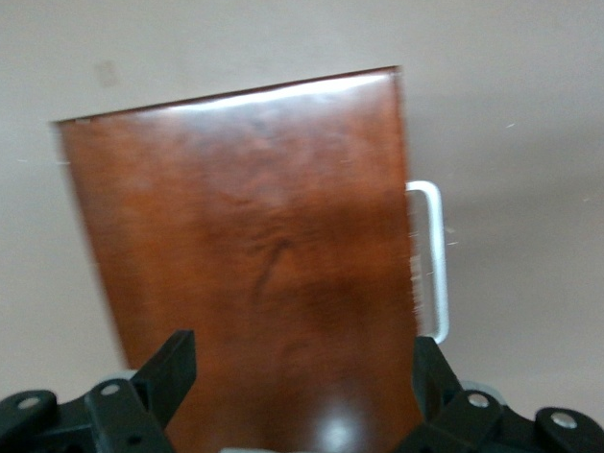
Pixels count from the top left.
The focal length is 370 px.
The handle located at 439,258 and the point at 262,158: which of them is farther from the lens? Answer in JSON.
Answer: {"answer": "handle located at 439,258"}
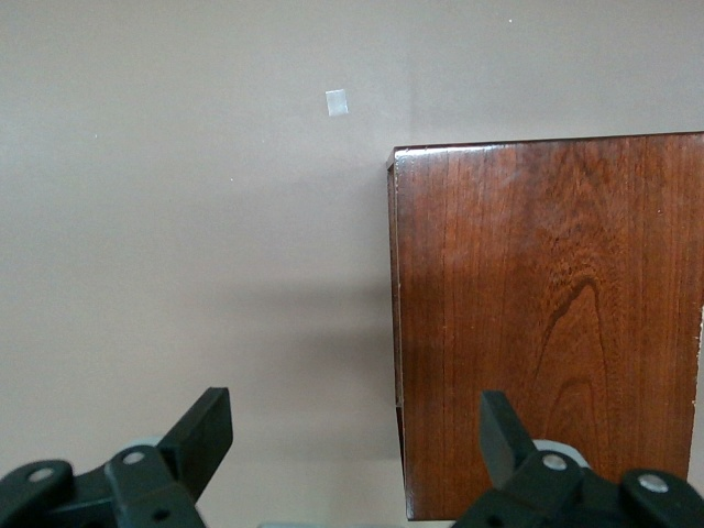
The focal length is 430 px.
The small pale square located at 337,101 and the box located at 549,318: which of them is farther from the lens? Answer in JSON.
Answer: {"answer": "small pale square"}
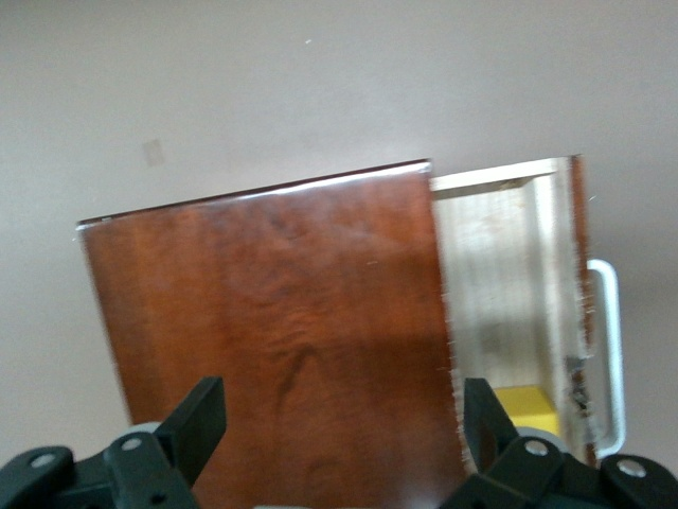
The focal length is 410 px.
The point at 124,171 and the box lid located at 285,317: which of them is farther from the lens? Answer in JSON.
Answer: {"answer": "point at 124,171"}
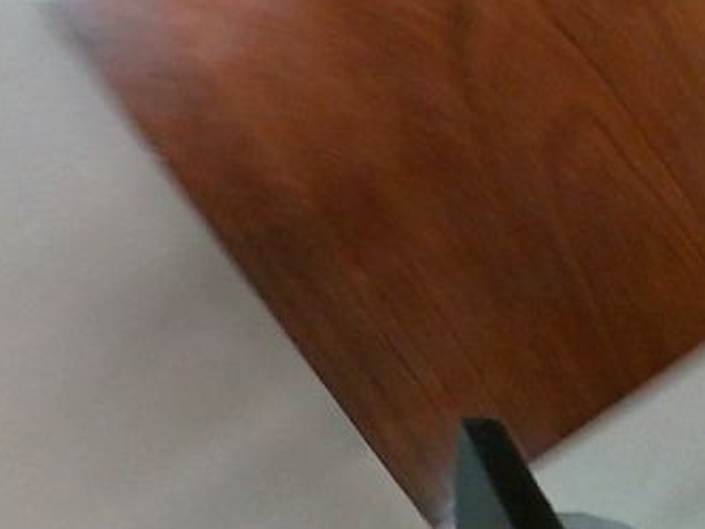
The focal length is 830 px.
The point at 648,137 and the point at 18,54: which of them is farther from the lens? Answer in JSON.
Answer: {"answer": "point at 18,54"}
